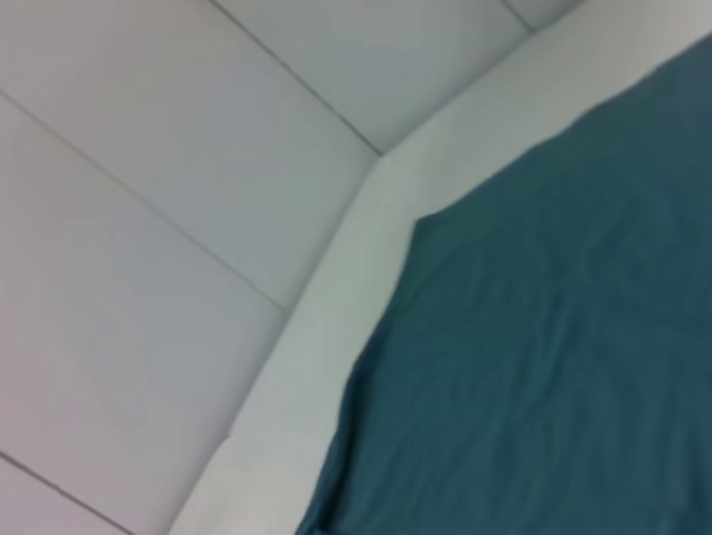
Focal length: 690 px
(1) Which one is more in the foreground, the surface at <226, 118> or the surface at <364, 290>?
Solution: The surface at <364, 290> is closer to the camera.
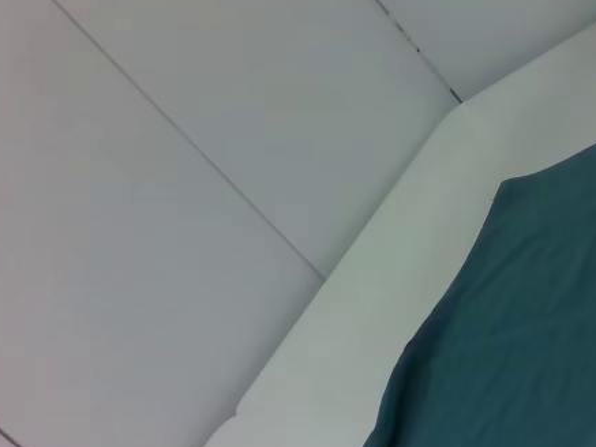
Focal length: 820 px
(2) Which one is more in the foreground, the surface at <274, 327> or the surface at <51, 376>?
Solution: The surface at <51, 376> is closer to the camera.
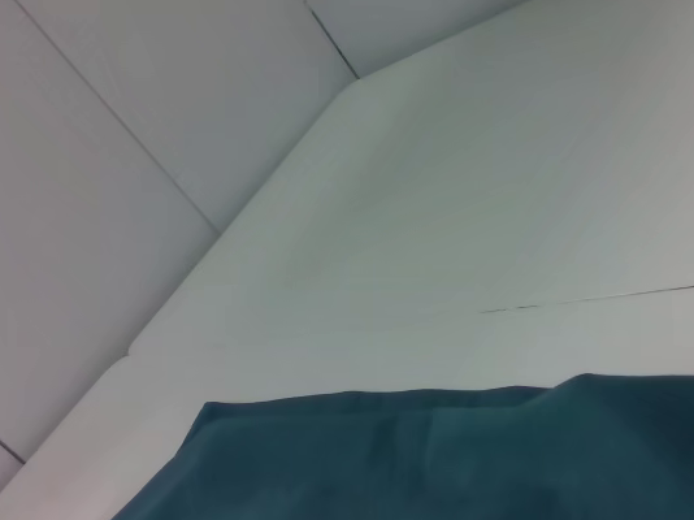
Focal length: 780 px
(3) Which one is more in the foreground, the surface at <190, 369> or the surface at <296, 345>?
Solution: The surface at <296, 345> is closer to the camera.
